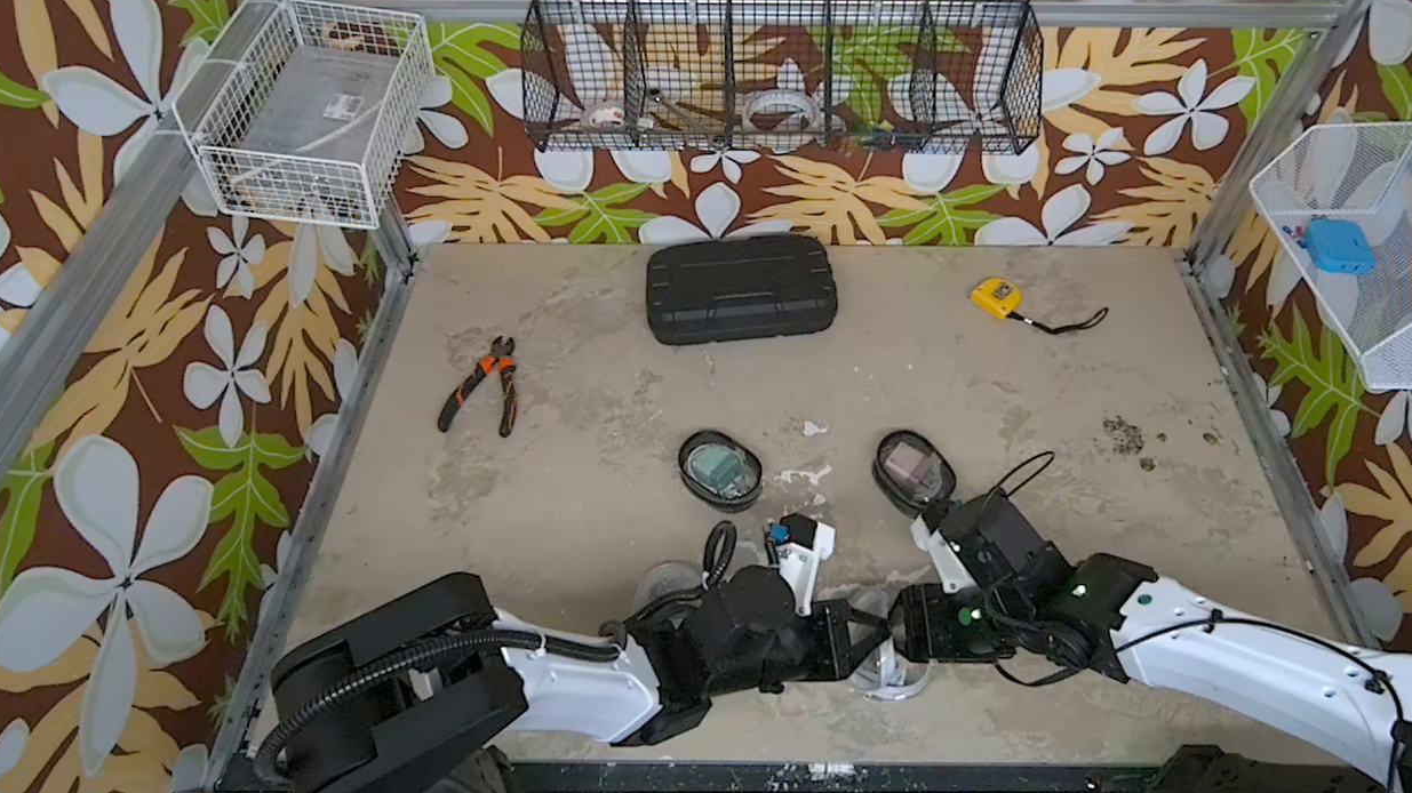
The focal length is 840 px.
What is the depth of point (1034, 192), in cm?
119.9
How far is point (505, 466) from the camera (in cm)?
101.4
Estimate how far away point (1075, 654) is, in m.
0.606
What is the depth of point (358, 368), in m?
1.160
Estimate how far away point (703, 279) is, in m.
1.126
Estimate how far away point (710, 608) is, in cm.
64.4
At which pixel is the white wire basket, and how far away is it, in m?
(309, 109), 0.873 m
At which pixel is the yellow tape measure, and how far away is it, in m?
(1000, 297), 1.159 m
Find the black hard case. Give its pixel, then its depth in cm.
(746, 286), 112.0 cm
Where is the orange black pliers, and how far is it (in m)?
(502, 359), 1.094 m
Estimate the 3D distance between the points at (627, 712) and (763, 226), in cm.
79.3
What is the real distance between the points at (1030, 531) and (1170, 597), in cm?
11.5
